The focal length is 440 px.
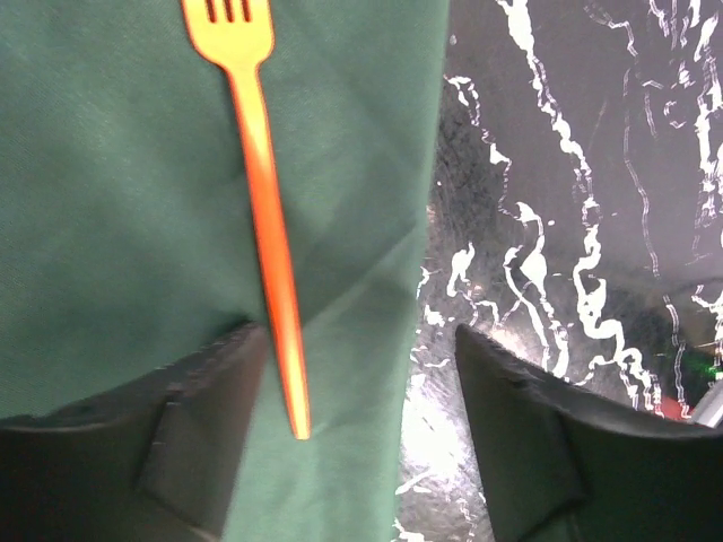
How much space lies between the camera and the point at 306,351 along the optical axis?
0.526 feet

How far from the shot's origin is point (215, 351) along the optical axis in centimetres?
11.1

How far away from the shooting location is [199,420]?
89 mm

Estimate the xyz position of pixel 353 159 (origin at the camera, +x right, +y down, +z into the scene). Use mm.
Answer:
(-3, -38, 147)

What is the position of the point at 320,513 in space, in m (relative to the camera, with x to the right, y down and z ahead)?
(-0.018, 0.103, 0.189)

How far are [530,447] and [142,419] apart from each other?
68mm

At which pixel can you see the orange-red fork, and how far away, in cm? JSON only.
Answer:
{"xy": [266, 215], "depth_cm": 13.5}

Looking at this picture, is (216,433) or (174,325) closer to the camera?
(216,433)

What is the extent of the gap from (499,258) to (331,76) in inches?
4.38

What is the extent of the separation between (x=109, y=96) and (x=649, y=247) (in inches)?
11.04

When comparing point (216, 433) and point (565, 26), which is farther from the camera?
point (565, 26)

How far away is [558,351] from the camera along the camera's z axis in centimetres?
24.4

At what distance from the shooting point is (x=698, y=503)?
47mm

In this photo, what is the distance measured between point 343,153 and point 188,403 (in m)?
0.09

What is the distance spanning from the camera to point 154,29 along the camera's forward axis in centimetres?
11.3

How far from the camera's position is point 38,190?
0.11m

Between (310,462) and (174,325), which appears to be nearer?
(174,325)

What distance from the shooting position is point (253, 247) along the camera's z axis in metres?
0.14
